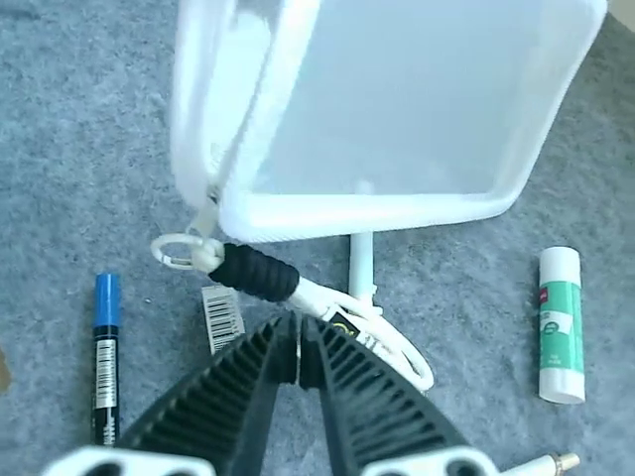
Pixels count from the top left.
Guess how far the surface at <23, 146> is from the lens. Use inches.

It's 9.3 inches away.

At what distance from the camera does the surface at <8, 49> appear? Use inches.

10.3 inches from the camera.

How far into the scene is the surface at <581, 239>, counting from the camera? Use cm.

Its depth is about 28.1 centimeters.

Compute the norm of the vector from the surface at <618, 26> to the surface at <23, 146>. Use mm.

I get 481 millimeters.

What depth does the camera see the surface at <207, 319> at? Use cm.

19.8 centimeters from the camera.

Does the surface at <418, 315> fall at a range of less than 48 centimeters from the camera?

Yep.

